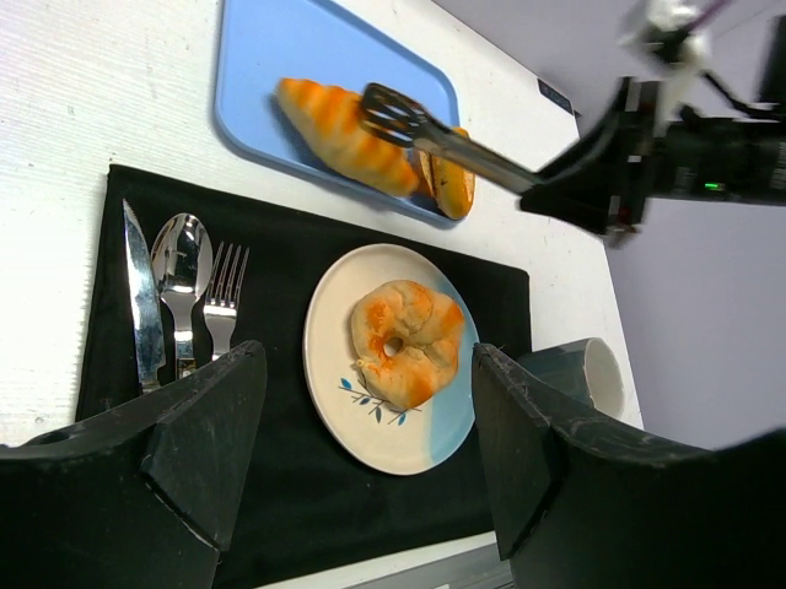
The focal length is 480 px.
How far does the plate at (399, 442) sit to either side of the jaws? Answer in m. Number only. Count left as positive.
-0.019
how far till the fingertips are even with the plate at (399, 442)
Answer in m. Number only.
0.088
How far must you still advance to be level with the croissant at (323, 113)? Answer in m. Number only.
0.301
Should the end effector go left or right so it's aligned with the croissant at (323, 113)?
left
